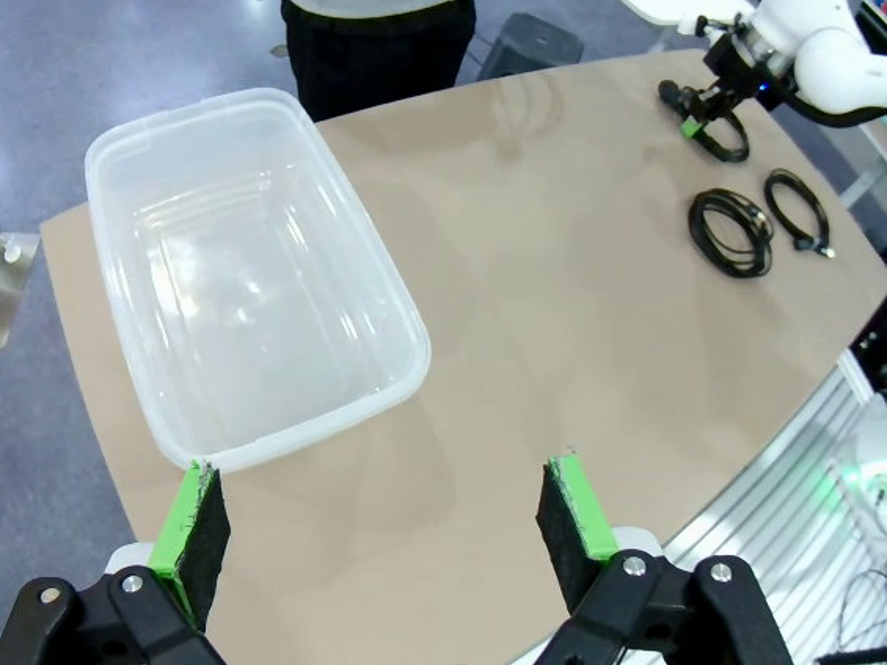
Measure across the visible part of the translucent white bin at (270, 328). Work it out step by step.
Actual size: about 21.2 cm
Edges: (114, 320), (374, 230)
Size in the image = sqrt((374 - 114)^2 + (320 - 230)^2) = 275 px
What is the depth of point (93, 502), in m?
1.219
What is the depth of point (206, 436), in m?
0.463
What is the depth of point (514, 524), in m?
0.477
